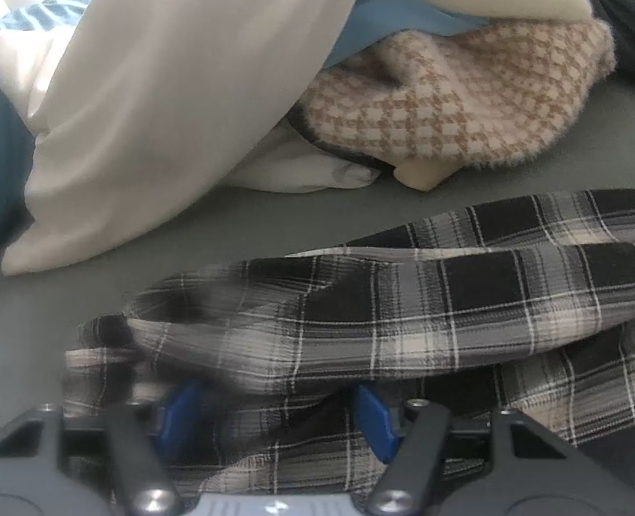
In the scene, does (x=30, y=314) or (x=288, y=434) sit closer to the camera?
(x=288, y=434)

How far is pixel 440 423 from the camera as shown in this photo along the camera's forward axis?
0.090 metres

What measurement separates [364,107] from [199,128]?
3.77 inches

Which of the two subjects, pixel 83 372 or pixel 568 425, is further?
pixel 83 372

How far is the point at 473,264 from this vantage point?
0.162m

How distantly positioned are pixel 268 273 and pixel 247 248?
0.060 meters

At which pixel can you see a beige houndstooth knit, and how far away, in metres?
(462, 97), 0.203 metres

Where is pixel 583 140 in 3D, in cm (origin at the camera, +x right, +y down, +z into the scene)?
(17.7, -8.0, 21.9)

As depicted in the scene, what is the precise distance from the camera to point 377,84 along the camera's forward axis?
0.224m

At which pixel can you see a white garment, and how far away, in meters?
(185, 97), 0.213 meters

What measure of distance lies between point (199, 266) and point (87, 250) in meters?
0.110

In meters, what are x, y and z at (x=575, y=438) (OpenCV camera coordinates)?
(0.103, 0.067, 0.124)

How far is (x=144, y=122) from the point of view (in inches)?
8.70

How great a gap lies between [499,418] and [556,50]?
0.241 metres

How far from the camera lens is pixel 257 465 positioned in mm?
149

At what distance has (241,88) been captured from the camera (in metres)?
0.210

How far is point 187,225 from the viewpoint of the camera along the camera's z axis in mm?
269

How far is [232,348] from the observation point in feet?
0.524

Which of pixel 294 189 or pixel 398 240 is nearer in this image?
pixel 398 240
